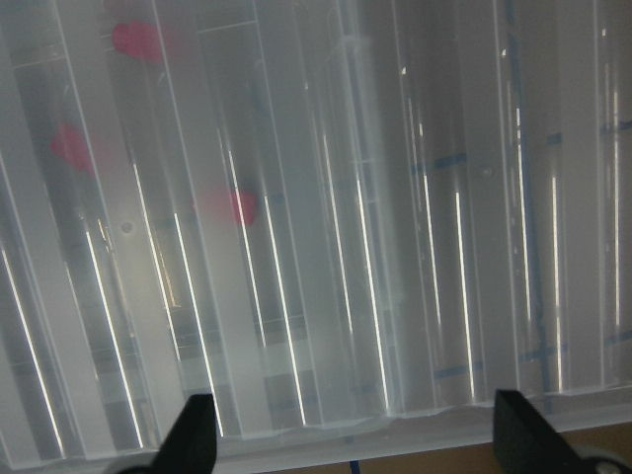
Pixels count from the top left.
Which is farther away in this picture, pixel (201, 458) or pixel (548, 151)?
Answer:
Pixel (548, 151).
Is pixel (585, 163) less than 20 cm out from the lens? (Y/N)
Answer:
N.
I need the actual distance from pixel (281, 286) to pixel (585, 163), not the on-screen one. No need to be exact.
Answer:
About 23 cm.
Estimate how far from the lens pixel (281, 286) is. No need to be exact.
Answer:
About 33 cm.
camera to pixel (449, 213) distance pls
No need to be exact.
Answer:
About 32 cm.
How far off is pixel (579, 206) from whoever took this picture? No need to be exact.
Answer:
About 31 cm.
How much distance separates the camera from pixel (95, 292)? No need to be exact.
Answer:
About 34 cm.
Tell me the distance between pixel (201, 458) and pixel (449, 213). No need to be exact.
Answer:
About 24 cm.
